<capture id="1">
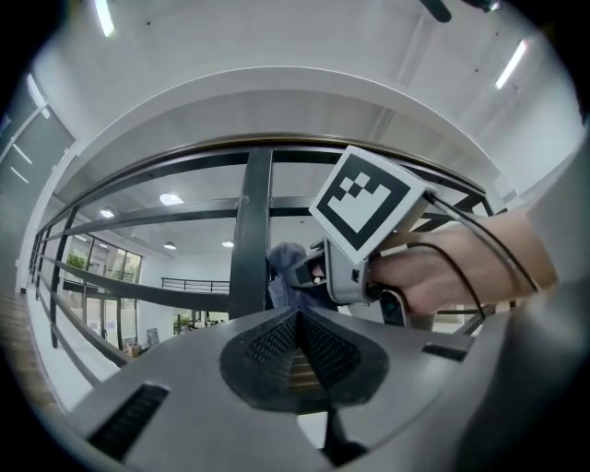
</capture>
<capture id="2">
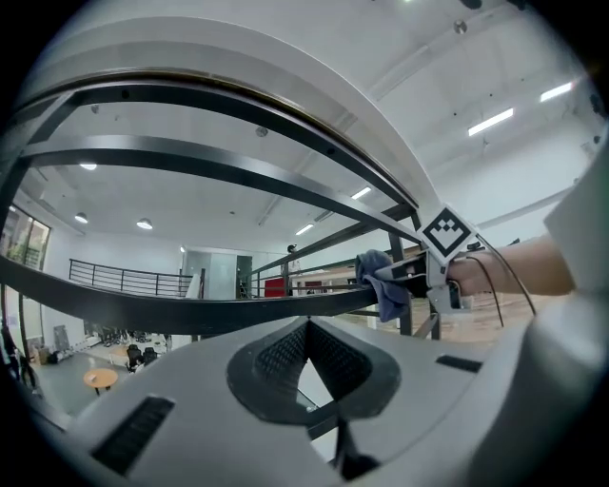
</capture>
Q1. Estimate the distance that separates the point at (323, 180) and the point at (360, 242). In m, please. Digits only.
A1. 2.79

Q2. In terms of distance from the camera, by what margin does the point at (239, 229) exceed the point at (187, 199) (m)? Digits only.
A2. 1.82

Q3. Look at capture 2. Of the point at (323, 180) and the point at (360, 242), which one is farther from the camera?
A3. point at (360, 242)

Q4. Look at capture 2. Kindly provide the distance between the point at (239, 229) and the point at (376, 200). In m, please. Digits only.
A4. 5.74

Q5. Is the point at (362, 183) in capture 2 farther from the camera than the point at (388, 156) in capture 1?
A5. yes

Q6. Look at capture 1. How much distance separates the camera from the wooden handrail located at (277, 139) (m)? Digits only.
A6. 0.34

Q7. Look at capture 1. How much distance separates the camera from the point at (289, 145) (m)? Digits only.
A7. 0.35

